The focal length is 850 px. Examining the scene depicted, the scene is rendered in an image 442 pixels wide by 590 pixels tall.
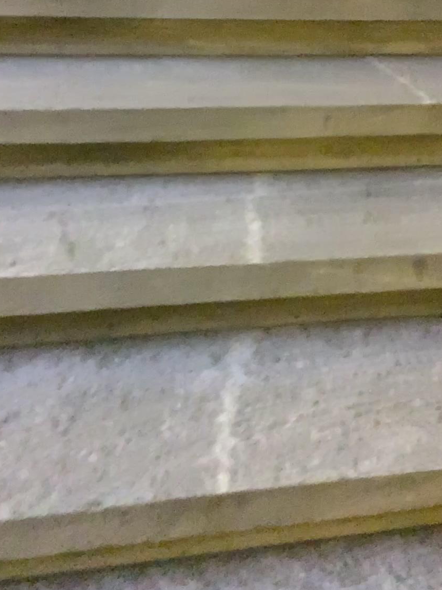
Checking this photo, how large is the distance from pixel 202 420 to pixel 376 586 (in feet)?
1.05

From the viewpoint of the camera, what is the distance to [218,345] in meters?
1.39

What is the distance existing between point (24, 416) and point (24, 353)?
0.49 ft

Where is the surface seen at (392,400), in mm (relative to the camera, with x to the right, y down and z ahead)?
(254, 156, 1284)

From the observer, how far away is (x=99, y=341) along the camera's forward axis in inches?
53.6

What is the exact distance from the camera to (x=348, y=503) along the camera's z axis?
1.18 m

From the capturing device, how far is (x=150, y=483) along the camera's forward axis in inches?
43.7

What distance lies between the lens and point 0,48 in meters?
1.69

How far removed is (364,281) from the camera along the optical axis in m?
1.40

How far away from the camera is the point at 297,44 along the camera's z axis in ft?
6.11

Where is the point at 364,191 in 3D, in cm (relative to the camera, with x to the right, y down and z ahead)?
(27, -20, 159)

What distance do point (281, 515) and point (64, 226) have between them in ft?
1.86

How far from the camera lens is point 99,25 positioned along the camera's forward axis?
5.92 feet

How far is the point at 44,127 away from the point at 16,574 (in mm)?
736

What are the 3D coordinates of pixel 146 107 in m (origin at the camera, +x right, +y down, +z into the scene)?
(-0.13, -0.34, 1.50)

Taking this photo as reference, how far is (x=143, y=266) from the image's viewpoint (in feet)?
4.25
